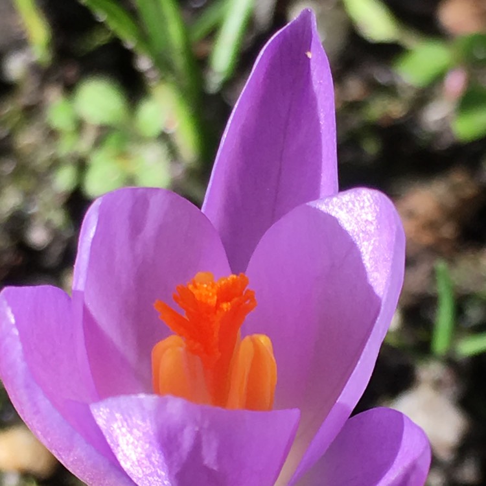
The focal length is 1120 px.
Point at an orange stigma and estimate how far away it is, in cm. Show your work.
Location: (214, 347)
Edges: (190, 281), (236, 407)
Size in pixels = √((236 - 190)² + (407 - 281)²) = 134 px
Real size ≈ 1.5 cm
Depth = focal length × real size / size in pixels = 1120 × 1.5 / 134 = 12.5 cm
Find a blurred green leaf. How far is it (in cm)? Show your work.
Location: (443, 311)
Edges: (442, 355), (444, 262)
Size in pixels = √((444 - 442)² + (355 - 262)²) = 93 px
Real size ≈ 1.4 cm
Depth = focal length × real size / size in pixels = 1120 × 1.4 / 93 = 16.9 cm
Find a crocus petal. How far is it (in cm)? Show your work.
Location: (275, 142)
Edges: (234, 271), (313, 18)
Size in pixels = √((313 - 234)² + (271 - 18)²) = 265 px
Real size ≈ 3.0 cm
Depth = focal length × real size / size in pixels = 1120 × 3.0 / 265 = 12.7 cm
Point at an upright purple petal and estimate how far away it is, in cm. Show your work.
Location: (324, 303)
Edges: (283, 482), (348, 192)
Size in pixels = √((348 - 283)² + (482 - 192)²) = 297 px
Real size ≈ 3.2 cm
Depth = focal length × real size / size in pixels = 1120 × 3.2 / 297 = 12.1 cm
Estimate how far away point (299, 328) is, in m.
0.12
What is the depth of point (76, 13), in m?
0.22
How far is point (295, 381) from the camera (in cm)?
12.7
